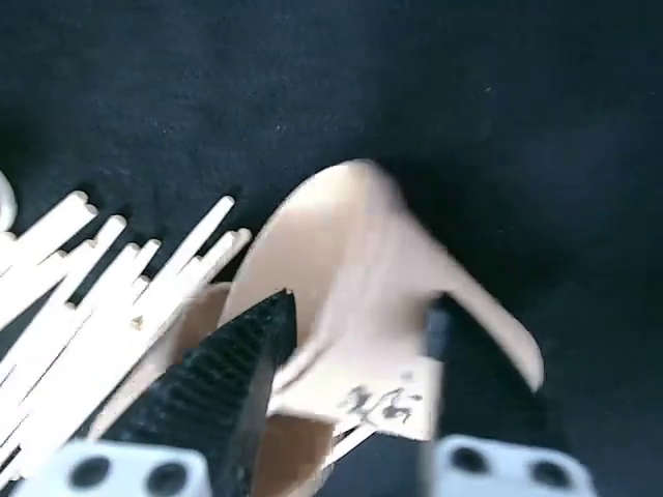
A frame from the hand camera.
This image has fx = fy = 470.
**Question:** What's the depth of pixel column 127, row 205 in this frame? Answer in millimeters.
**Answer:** 173

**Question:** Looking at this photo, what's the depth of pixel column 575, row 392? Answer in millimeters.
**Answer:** 211

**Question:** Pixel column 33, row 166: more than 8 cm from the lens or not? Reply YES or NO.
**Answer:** YES.

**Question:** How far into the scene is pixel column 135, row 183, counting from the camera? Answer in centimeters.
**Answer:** 16.8

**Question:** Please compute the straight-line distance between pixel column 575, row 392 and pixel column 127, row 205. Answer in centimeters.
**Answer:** 20.4

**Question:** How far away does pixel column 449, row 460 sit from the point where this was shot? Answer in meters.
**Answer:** 0.077

